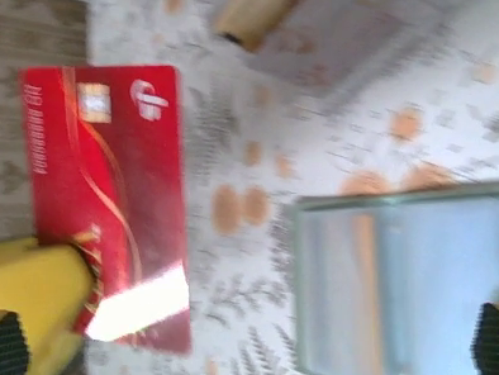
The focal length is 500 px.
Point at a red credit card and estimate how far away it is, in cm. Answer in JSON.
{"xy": [104, 128], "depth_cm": 14.2}
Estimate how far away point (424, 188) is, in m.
0.250
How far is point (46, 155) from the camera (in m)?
0.152
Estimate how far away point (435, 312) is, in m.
0.229
